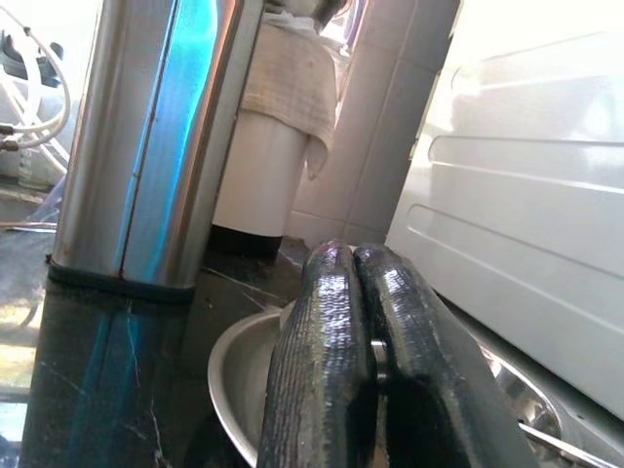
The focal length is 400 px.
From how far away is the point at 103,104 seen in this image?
0.885 ft

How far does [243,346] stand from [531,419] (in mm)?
168

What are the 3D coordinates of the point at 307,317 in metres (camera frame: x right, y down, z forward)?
(0.000, 0.015, 0.065)

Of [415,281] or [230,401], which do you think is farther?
[230,401]

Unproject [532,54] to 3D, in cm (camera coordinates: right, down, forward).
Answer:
(22.2, -17.4, 38.0)

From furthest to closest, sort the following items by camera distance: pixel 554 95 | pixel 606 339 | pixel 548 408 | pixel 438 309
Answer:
pixel 554 95 > pixel 606 339 > pixel 548 408 > pixel 438 309

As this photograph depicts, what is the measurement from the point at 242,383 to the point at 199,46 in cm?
21.8

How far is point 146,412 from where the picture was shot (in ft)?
0.60

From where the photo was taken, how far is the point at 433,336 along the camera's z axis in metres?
0.06

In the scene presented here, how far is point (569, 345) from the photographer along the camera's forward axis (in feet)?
0.95

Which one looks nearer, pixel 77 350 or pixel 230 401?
pixel 230 401

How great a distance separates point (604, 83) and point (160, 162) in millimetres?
357

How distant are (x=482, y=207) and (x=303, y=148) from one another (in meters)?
0.22

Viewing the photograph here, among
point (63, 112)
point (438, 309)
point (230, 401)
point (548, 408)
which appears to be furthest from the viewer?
point (63, 112)

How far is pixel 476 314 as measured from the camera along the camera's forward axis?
36.9 cm

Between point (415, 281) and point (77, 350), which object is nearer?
point (415, 281)

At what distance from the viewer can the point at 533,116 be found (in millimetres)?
364

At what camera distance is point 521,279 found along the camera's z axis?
1.101 ft

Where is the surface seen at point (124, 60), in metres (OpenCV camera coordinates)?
(-0.131, -0.119, 0.271)

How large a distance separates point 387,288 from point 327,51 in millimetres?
455

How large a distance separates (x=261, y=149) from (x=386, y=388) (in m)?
0.41

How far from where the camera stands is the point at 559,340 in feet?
0.97

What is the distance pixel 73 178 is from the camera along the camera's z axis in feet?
0.91
